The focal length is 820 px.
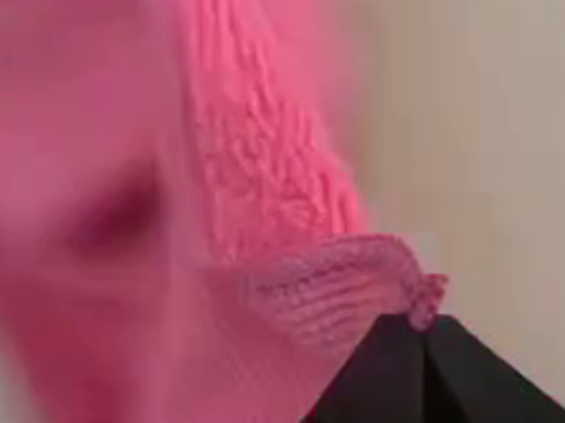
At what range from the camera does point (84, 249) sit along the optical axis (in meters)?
0.200

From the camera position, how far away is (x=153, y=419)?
0.187m

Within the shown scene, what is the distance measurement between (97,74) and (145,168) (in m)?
0.028

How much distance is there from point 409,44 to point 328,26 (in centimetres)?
2.3

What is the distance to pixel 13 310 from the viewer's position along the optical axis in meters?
0.199

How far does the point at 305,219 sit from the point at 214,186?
0.020m

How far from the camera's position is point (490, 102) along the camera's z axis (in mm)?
218

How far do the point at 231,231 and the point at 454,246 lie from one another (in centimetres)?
6.6

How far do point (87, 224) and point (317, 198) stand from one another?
0.060 metres

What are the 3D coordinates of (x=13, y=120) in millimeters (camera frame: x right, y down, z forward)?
(-66, -23, 209)

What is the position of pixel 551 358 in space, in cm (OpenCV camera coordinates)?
(6.7, 3.6, 19.9)

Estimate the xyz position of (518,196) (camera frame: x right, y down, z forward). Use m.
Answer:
(0.062, -0.004, 0.211)

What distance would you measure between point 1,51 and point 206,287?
3.45 inches

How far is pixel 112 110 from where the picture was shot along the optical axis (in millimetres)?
207

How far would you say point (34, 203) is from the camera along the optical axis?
8.00 inches

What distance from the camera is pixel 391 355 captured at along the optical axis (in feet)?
0.297

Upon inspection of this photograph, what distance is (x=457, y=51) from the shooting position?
22.2 centimetres

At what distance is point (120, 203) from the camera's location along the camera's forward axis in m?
0.201
